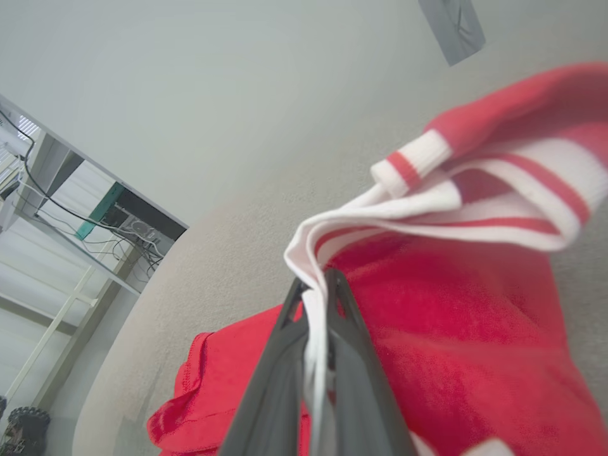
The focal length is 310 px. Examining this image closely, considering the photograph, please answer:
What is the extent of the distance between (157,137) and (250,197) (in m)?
0.504

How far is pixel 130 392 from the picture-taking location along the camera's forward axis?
1.271 feet

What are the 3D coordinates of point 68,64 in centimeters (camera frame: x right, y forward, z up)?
(-56.9, 75.2, 39.4)

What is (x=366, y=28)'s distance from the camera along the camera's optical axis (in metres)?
0.567

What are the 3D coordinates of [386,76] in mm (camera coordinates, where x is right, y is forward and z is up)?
(165, 622, 304)

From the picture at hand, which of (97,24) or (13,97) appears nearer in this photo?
(97,24)

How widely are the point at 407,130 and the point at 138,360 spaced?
44.4 centimetres

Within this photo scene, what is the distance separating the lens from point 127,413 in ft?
1.192

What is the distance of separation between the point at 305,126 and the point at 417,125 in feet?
1.561

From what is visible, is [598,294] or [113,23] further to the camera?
[113,23]

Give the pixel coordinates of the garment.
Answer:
[468, 304]

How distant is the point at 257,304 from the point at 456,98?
0.271 meters

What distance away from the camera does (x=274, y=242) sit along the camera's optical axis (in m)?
0.341

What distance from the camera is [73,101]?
2.717 ft

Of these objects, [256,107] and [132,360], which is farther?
[256,107]

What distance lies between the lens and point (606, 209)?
14.2cm

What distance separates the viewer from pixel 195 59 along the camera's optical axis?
0.682 metres

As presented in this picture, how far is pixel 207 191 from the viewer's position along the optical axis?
3.229ft
